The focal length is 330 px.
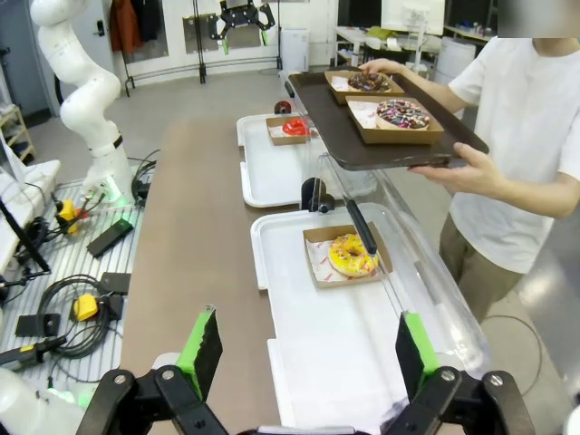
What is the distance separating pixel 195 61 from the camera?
3.820 metres

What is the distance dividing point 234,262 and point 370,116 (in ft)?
1.214

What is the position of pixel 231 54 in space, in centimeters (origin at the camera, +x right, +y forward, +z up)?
(-76.1, 379.6, 218.4)

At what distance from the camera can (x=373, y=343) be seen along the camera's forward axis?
49.1 cm

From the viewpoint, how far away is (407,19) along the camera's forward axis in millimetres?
2330

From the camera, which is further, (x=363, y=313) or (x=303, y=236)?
(x=303, y=236)

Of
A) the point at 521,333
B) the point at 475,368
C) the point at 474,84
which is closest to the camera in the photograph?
the point at 475,368

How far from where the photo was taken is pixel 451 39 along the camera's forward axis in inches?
105.38

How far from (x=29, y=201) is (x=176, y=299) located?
2.704 ft

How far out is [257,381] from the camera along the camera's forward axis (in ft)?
1.493

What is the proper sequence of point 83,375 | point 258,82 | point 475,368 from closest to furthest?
point 475,368 < point 83,375 < point 258,82

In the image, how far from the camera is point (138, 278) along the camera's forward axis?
0.596 m

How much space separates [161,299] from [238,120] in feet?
2.142

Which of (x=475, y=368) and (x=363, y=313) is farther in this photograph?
(x=363, y=313)

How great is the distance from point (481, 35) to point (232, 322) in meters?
5.201

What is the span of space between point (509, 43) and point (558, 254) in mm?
1993

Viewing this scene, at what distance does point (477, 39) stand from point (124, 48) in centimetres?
489.0

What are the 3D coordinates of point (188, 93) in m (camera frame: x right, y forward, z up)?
(-1.194, 3.497, 1.526)

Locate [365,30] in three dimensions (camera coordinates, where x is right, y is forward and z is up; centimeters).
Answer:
(82.0, 311.6, 213.7)

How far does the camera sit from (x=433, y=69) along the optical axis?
2945 millimetres

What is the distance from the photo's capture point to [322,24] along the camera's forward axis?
12.024ft

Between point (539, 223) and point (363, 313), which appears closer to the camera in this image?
point (363, 313)

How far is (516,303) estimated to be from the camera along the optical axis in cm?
150.8
